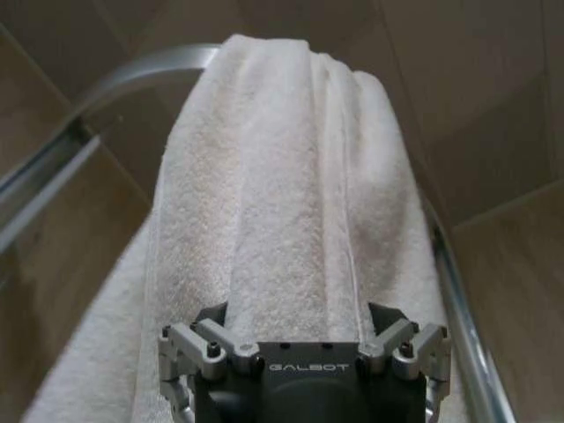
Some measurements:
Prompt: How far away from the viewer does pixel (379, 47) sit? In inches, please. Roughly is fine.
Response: about 28 inches

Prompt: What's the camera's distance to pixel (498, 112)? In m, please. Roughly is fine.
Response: about 0.74 metres

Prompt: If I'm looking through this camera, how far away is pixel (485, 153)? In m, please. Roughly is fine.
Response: about 0.80 metres

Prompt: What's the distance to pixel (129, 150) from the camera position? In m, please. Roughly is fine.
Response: about 1.01 metres

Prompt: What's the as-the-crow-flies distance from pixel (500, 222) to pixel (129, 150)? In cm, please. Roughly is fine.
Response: about 123 centimetres

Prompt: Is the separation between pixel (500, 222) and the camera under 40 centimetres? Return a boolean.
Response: false

